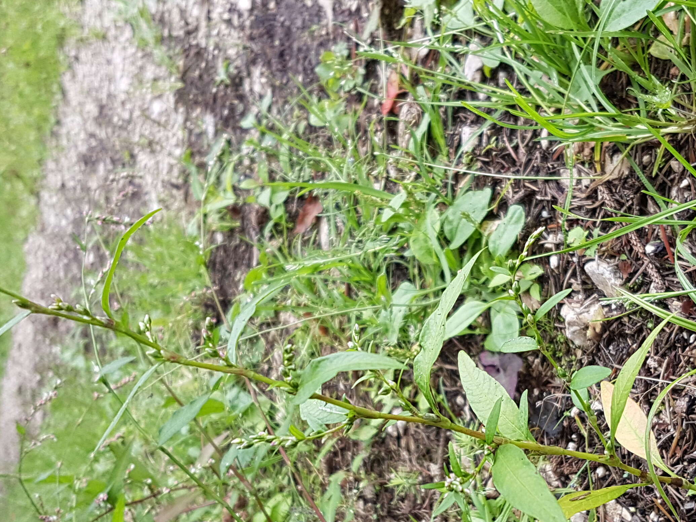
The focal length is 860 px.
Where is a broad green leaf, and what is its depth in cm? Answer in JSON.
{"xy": [438, 326], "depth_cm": 28.2}
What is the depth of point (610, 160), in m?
0.367
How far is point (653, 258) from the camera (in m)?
0.350
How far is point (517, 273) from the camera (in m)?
0.394
